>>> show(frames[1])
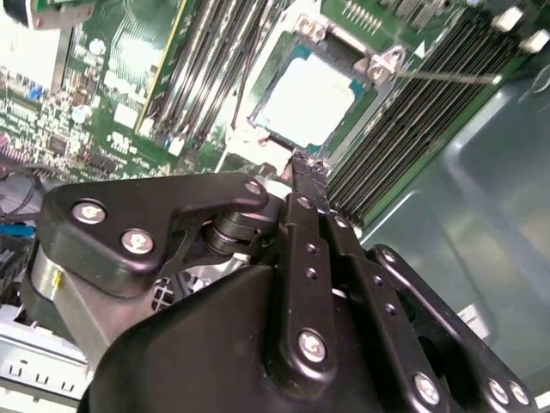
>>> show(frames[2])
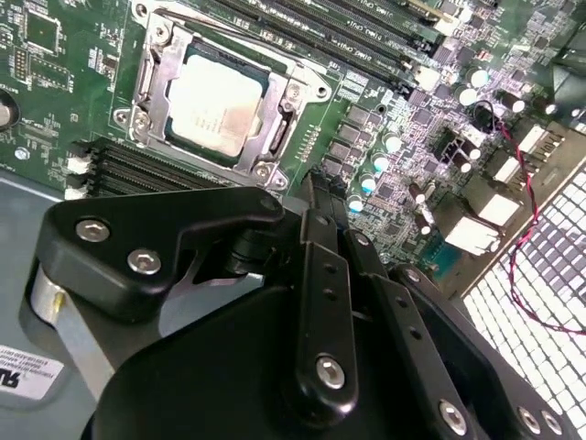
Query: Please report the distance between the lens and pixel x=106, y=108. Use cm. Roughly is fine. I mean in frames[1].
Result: 22cm or so.
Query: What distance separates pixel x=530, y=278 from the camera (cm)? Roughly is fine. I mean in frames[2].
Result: I'd say 17cm.
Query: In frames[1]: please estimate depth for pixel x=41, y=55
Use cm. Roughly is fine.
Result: 19cm or so.
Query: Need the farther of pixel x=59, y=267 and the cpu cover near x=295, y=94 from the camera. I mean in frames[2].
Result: The cpu cover near x=295, y=94 is farther.
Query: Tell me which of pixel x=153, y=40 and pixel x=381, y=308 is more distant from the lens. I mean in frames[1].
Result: Pixel x=153, y=40, by depth.
